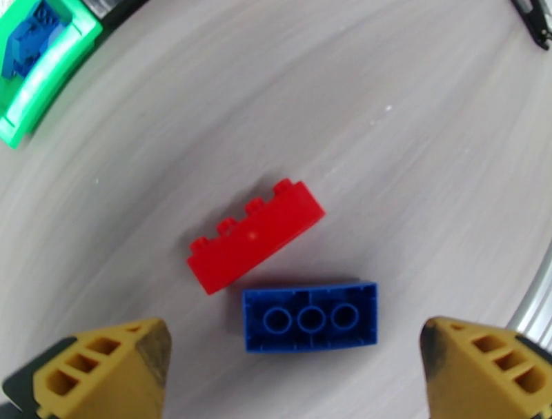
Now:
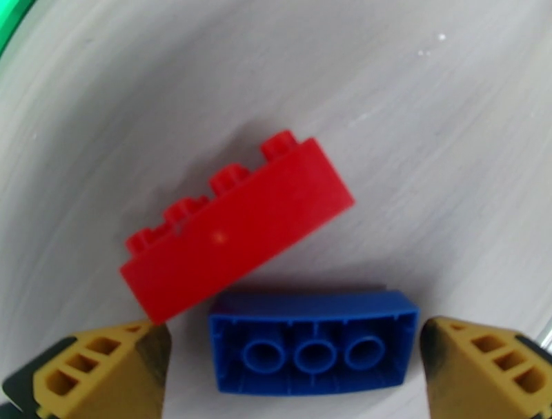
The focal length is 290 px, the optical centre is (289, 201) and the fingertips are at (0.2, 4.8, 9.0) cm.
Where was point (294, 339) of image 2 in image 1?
[297, 308]
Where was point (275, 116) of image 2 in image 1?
[280, 172]
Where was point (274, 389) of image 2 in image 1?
[285, 347]
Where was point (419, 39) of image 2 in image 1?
[372, 112]
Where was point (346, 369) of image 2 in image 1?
[333, 330]
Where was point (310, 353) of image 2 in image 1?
[308, 320]
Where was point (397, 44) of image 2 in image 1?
[356, 118]
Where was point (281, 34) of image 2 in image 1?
[281, 118]
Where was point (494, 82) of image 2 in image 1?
[430, 133]
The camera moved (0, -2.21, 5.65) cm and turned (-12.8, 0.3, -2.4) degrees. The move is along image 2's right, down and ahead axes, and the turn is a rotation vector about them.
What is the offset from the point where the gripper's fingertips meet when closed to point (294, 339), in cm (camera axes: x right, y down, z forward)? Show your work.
In image 1: (297, 308)
Lens distortion: small
With the camera's turn undone = (297, 308) rotated by (12.8, -0.3, 2.4) degrees = (292, 239)
Disparity in y = 239 - 339 = -100 px
Pixels from centre = 239 - 201 = 38 px
Depth = (focal length · move down - pixels from centre · move ahead) / disparity = (290 · (-2.21) - 38 · 5.65) / (-100) = (-640.9 - 214.7) / (-100) = -855.6 / (-100) = 8.6 cm
Right of the camera ≈ 0.2 cm
Down from the camera ≈ 4.5 cm
From the fingertips = (right, down, depth) - fingertips = (0.2, 4.5, 8.6) - (0.2, 4.8, 9.0) = (0.0, -0.3, -0.4) cm
Would closing now pinch that exact spot? yes
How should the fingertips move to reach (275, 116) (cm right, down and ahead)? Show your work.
In image 1: (280, 172)
Lens distortion: small, but the shift is too small to rely on once the turn is undone
Depth by eye ≈ 9.5 cm
Right of the camera = (x - centre x) · depth / focal length = (275 - 289) · 9.5 / 290 = -0.5 cm
Down from the camera = (y - centre y) · depth / focal length = (116 - 201) · 9.5 / 290 = -2.8 cm
From the fingertips = (right, down, depth) - fingertips = (-0.5, -2.8, 9.5) - (0.2, 4.8, 9.0) = (-0.7, -7.6, 0.5) cm
Would closing now pinch that exact spot? no
